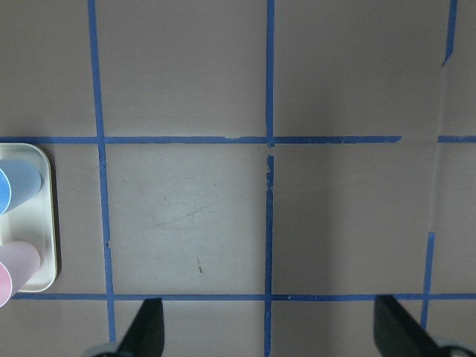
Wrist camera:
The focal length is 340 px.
The cup at 18,256, left or right of the fingertips, and how much? Reply in plain English.
I'd say 31 centimetres left.
In the direction the gripper is pointing, how far off is the cup at 18,256? Reply in plain English.
30 centimetres or so.
